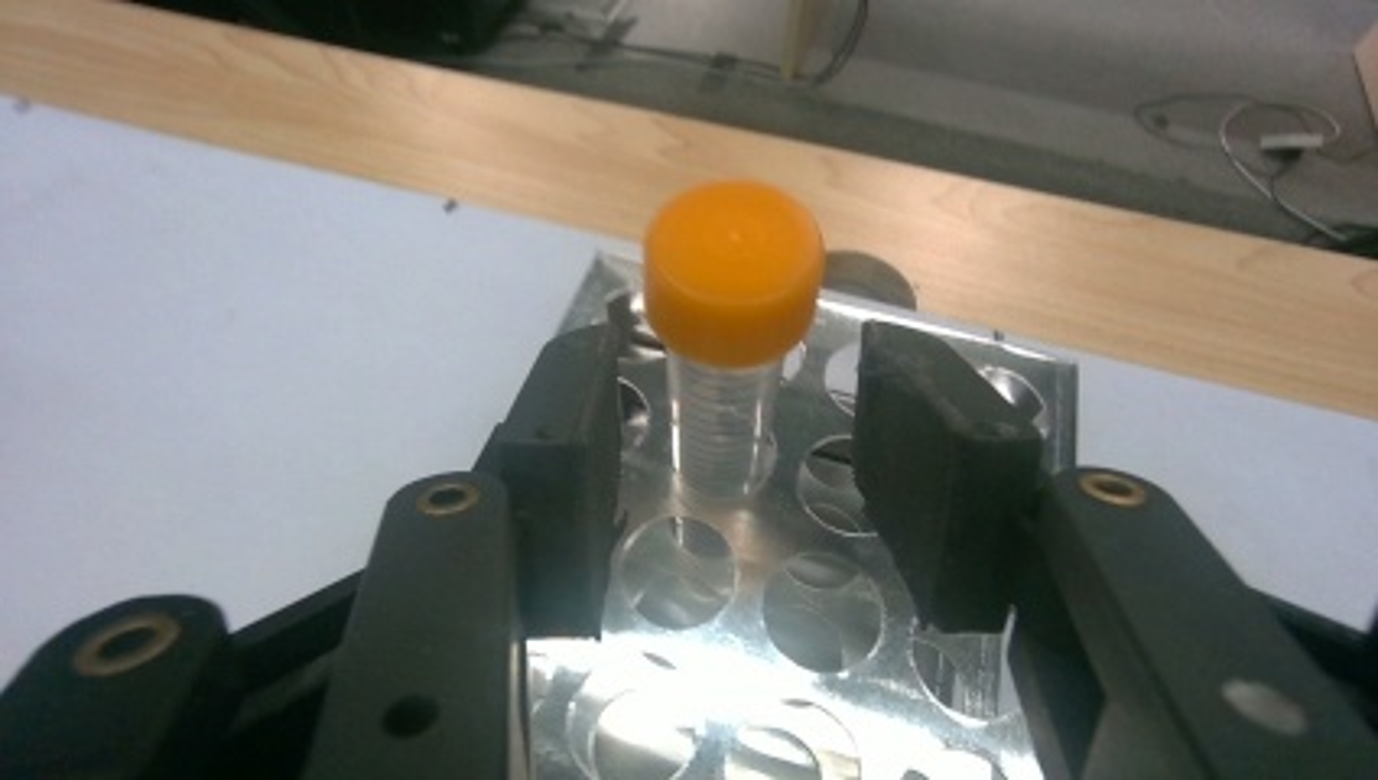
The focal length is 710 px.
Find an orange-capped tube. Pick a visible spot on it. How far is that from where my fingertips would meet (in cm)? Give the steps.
Where the fingertips would meet: at (744, 431), depth ≈ 11.2 cm
Orange-capped tube: at (732, 242), depth ≈ 8.1 cm
Ahead = object depth - fingertip depth = 8.1 - 11.2 = -3.1 cm
Right of the fingertips ≈ -0.4 cm
Down from the fingertips ≈ -2.3 cm
Distance = √(ahead² + right² + down²) = √((-3.1)² + (-0.4)² + (-2.3)²) = 3.9 cm
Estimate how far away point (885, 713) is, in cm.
10.3
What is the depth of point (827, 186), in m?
0.30
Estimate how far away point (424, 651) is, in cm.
5.4
